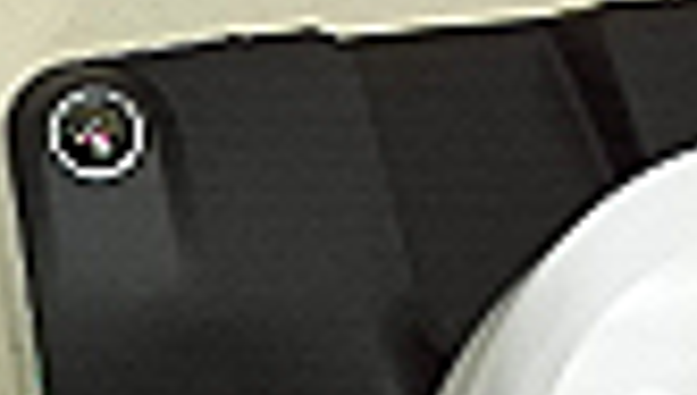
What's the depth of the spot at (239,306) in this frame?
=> I'd say 44.0 centimeters.
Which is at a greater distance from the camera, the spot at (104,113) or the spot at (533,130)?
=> The spot at (533,130), it's more distant.
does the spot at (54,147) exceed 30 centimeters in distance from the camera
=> yep
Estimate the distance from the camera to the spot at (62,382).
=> The camera is 40.4 centimeters from the spot at (62,382).
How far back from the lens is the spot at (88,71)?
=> Maybe 45.1 centimeters.
